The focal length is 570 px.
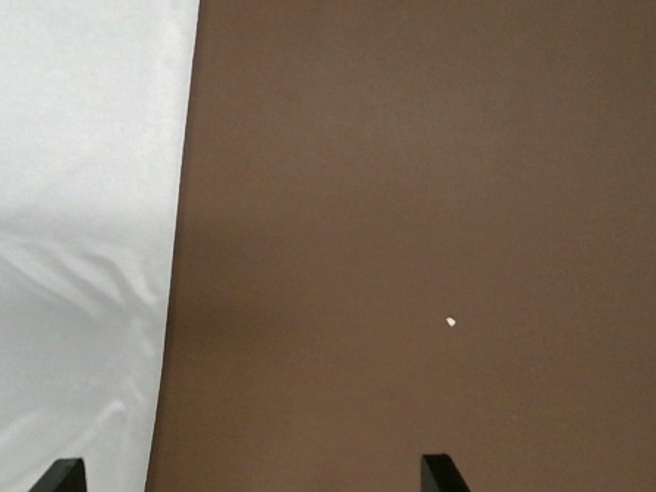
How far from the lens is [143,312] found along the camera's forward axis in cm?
59.0

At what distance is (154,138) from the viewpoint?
568 millimetres

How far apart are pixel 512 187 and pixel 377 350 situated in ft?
0.723

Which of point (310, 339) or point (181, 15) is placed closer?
point (181, 15)

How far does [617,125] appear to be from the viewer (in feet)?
1.948

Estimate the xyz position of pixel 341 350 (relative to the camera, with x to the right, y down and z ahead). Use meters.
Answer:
(0.014, 0.112, 0.610)

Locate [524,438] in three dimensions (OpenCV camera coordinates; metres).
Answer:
(0.218, 0.214, 0.637)

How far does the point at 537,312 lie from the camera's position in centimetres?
61.7

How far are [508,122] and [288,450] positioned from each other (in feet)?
1.373

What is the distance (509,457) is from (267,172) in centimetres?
41.2

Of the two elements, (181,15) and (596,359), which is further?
(596,359)

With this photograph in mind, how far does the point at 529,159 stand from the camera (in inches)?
23.35

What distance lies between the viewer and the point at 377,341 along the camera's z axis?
61.1cm

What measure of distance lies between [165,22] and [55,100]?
0.136m

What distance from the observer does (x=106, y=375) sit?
0.598 metres

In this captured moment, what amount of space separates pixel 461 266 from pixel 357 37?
10.08 inches

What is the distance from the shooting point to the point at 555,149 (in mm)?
593

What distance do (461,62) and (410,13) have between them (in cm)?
7.0

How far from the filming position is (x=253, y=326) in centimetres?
60.1

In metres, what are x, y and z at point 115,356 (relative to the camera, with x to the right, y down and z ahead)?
(-0.229, 0.118, 0.595)

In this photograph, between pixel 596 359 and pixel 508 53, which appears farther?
pixel 596 359
